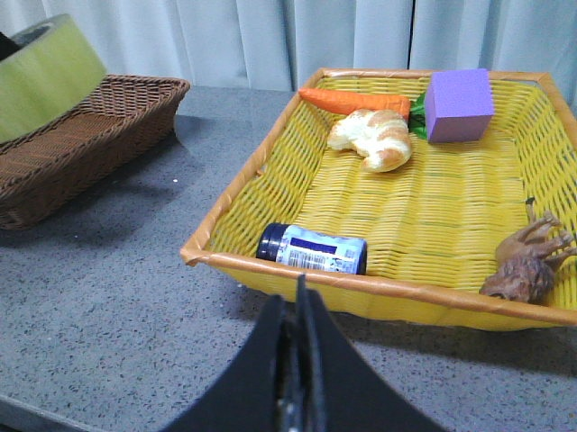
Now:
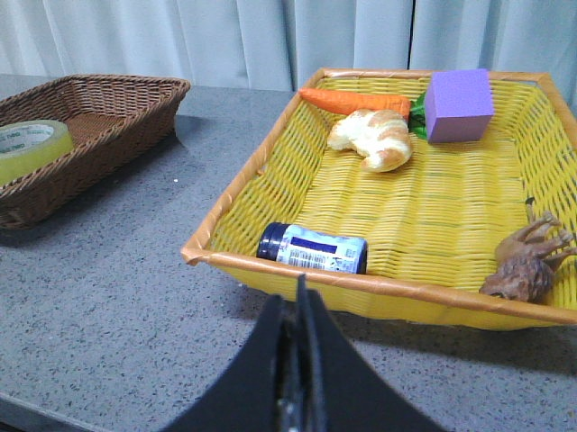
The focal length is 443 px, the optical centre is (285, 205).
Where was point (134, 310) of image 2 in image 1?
[134, 310]
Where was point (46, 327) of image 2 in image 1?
[45, 327]
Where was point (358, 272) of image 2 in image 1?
[358, 272]
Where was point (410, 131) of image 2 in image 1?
[410, 131]
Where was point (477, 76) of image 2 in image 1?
[477, 76]
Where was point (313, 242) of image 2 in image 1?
[312, 243]
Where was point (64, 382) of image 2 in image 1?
[63, 383]
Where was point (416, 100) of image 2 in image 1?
[415, 100]
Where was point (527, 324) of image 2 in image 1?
[528, 325]
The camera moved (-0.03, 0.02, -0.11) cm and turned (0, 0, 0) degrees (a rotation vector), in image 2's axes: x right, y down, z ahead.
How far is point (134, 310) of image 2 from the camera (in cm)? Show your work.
In image 1: (134, 310)
Lens distortion: small
With the camera's turn undone = (134, 310) rotated by (0, 0, 0) degrees = (134, 310)
Parallax in x = 134 − 134 = 0 px, too small to triangulate
Estimated depth ≈ 35.6 cm
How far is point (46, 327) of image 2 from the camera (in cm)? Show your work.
In image 1: (45, 327)
Lens distortion: small
With the camera's turn undone = (45, 327) rotated by (0, 0, 0) degrees = (45, 327)
Parallax in x = 45 − 46 = -1 px, too small to triangulate
Estimated depth ≈ 34.6 cm
